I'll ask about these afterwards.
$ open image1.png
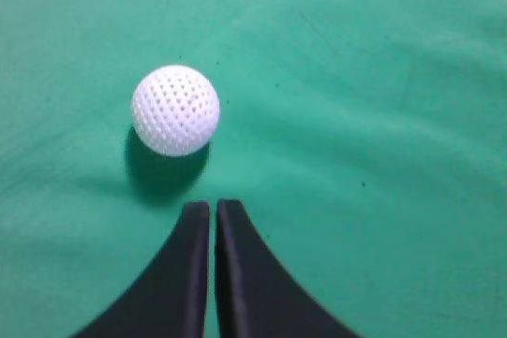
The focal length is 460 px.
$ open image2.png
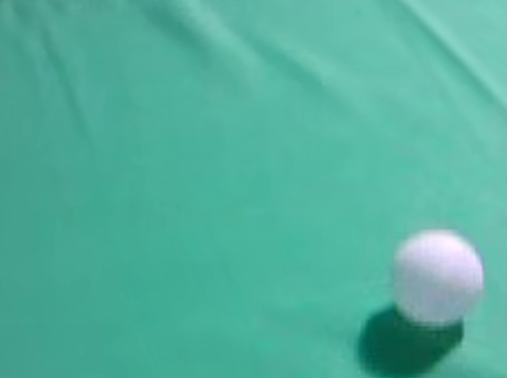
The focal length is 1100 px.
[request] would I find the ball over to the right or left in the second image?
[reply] right
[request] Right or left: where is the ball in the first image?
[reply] left
